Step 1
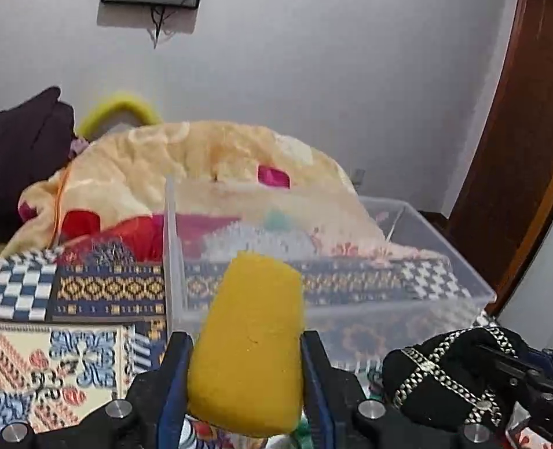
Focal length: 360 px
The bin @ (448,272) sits 31cm from the camera.
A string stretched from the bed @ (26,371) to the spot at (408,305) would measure 26cm.
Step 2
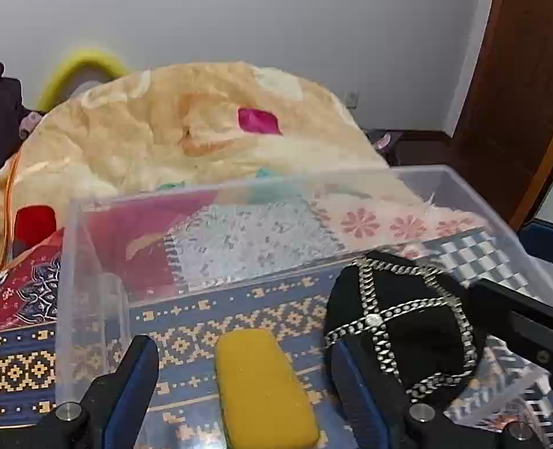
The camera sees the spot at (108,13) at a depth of 106cm.
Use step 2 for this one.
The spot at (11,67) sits 99cm from the camera.
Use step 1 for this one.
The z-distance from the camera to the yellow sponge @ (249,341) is 11cm.
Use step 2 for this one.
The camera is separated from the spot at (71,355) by 10cm.
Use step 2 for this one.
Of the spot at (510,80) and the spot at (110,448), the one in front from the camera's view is the spot at (110,448).
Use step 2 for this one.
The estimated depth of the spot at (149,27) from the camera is 117cm.
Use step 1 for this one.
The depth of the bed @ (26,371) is 18cm.
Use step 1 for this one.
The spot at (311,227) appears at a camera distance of 36cm.
